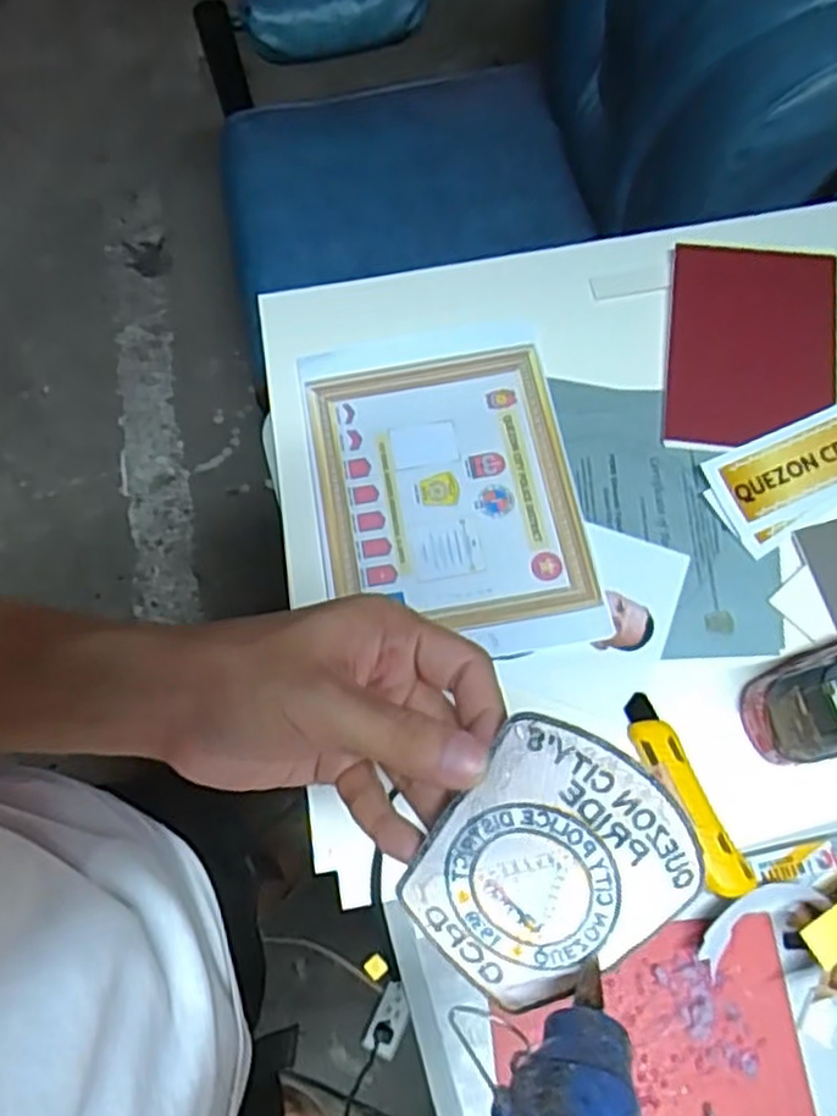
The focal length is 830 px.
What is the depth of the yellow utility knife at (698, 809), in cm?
58.5
